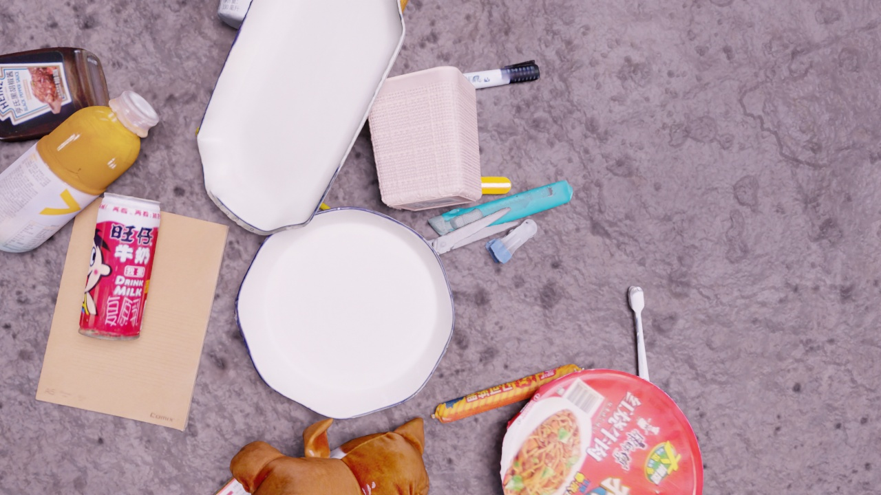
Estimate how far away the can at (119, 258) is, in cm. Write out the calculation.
Edge pixels: (132, 197), (107, 339)
True span ≈ 13.6 cm
Span in pixels = √((132 - 107)² + (339 - 197)²) = 144 px
Focal length ≈ 630 px
Distance from the camera = focal length × true span / span in pixels = 630 × 13.6 / 144 = 59.5 cm
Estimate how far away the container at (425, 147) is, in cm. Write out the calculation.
Edge pixels: (424, 69), (424, 209)
True span ≈ 13.0 cm
Span in pixels = 209 - 69 = 140 px
Distance from the camera = focal length × true span / span in pixels = 630 × 13.0 / 140 = 58.5 cm
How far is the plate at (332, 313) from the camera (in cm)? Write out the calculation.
Edge pixels: (235, 313), (454, 313)
True span ≈ 21.2 cm
Span in pixels = 454 - 235 = 219 px
Distance from the camera = focal length × true span / span in pixels = 630 × 21.2 / 219 = 61.0 cm
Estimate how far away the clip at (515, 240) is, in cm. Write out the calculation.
Edge pixels: (492, 255), (537, 225)
True span ≈ 5.5 cm
Span in pixels = √((537 - 492)² + (255 - 225)²) = 54 px
Distance from the camera = focal length × true span / span in pixels = 630 × 5.5 / 54 = 64.2 cm
